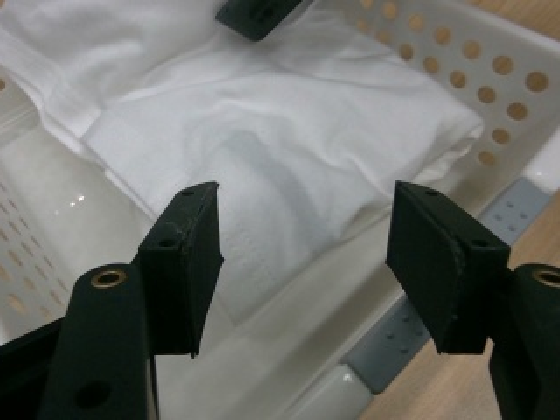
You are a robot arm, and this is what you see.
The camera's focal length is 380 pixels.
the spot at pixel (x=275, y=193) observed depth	6.2 inches
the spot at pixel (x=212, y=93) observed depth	7.4 inches
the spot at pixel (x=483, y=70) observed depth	6.5 inches
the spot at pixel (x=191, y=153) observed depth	6.8 inches
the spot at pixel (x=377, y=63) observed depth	7.7 inches
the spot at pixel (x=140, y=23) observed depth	7.5 inches
